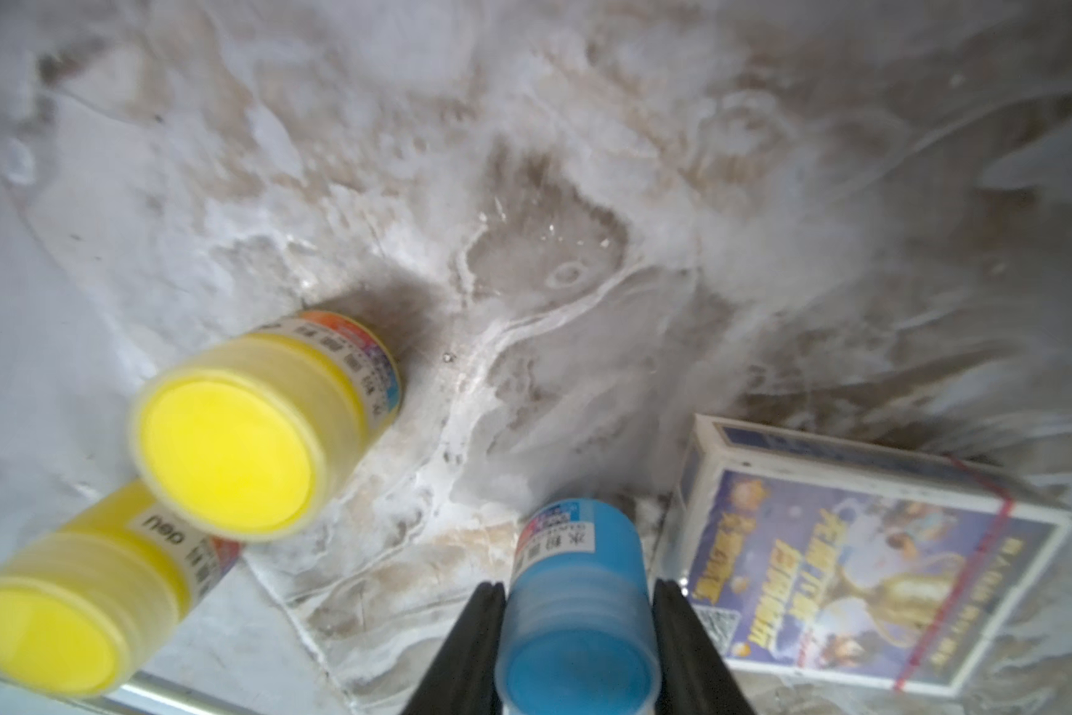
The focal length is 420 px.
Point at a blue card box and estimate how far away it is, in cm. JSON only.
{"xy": [861, 564], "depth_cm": 10.0}
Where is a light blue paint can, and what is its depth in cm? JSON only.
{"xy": [580, 616], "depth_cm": 7.4}
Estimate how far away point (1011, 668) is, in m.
0.140
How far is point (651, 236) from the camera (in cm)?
9.1
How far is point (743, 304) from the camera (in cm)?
9.7
